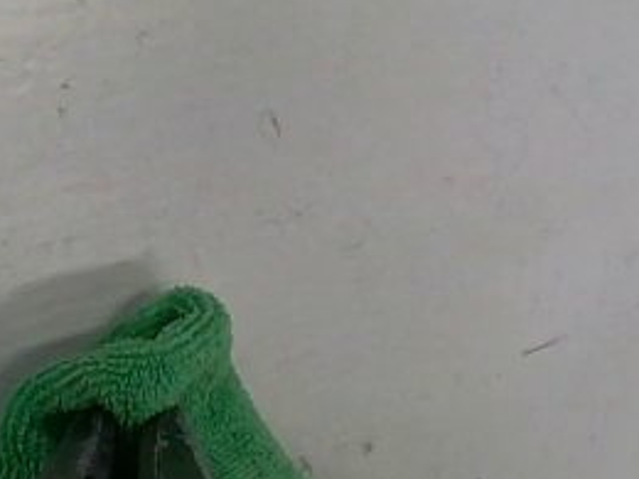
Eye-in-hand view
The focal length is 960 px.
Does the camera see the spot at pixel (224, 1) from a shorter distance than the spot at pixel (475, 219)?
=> Yes
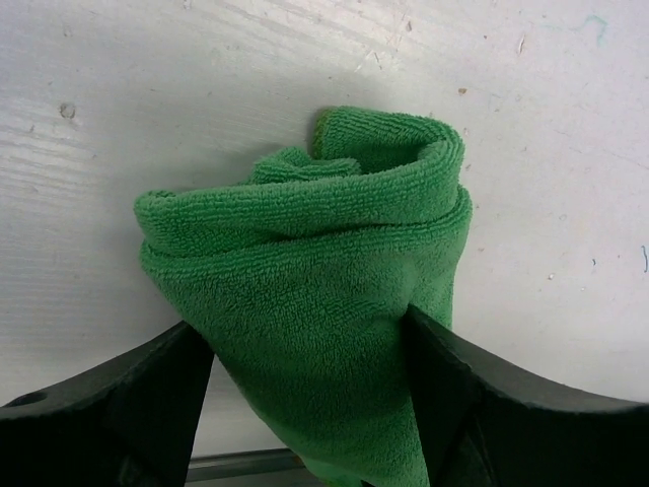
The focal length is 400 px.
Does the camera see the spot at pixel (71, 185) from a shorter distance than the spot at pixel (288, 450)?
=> Yes
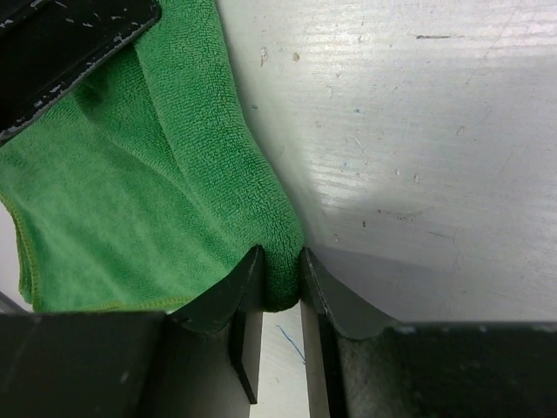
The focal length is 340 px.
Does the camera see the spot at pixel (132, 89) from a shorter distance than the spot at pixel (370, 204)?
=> No
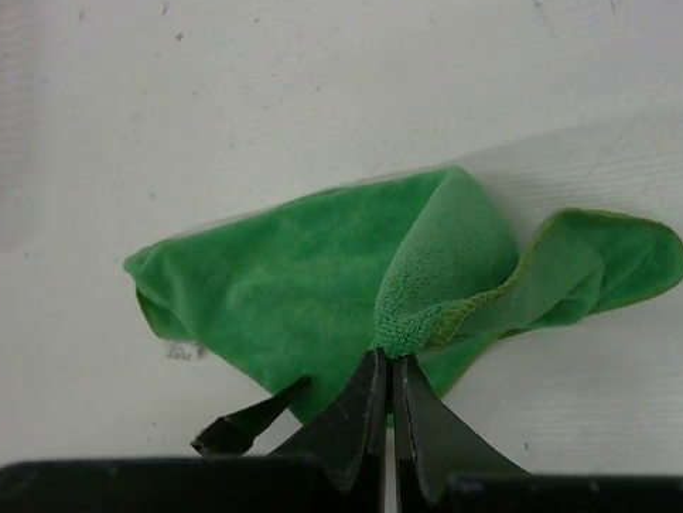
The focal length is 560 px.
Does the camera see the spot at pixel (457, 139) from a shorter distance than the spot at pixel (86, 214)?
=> Yes
